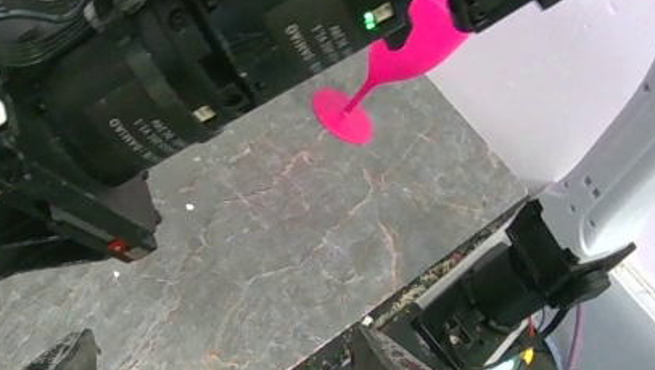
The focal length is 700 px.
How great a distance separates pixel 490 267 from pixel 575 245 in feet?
0.33

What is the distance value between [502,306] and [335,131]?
0.785ft

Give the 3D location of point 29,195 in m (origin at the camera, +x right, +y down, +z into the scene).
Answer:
(-0.093, 0.003, 0.208)

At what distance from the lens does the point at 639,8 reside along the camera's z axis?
823 millimetres

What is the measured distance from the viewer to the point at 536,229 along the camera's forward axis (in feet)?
1.94

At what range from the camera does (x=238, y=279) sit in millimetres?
533

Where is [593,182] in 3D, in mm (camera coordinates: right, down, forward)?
(184, 0, 520)

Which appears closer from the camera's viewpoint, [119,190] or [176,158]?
[119,190]

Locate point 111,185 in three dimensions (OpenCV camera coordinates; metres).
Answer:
(-0.070, 0.000, 0.220)

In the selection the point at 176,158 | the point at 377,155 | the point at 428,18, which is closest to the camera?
the point at 176,158

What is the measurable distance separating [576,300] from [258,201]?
275 millimetres

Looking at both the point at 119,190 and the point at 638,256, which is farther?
the point at 638,256

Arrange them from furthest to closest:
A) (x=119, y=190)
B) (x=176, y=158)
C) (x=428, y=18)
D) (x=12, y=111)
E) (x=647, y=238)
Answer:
1. (x=647, y=238)
2. (x=428, y=18)
3. (x=176, y=158)
4. (x=119, y=190)
5. (x=12, y=111)

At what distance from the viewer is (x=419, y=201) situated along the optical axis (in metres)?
0.74

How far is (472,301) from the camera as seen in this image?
2.134 feet

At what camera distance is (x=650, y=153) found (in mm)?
469

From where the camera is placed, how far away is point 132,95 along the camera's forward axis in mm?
195

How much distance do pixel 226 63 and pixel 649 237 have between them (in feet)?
2.63

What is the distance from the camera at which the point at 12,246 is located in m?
0.25

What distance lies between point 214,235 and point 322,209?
0.13m

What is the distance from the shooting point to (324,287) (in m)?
0.58

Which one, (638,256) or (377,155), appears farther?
(638,256)

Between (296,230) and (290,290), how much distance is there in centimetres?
6.5
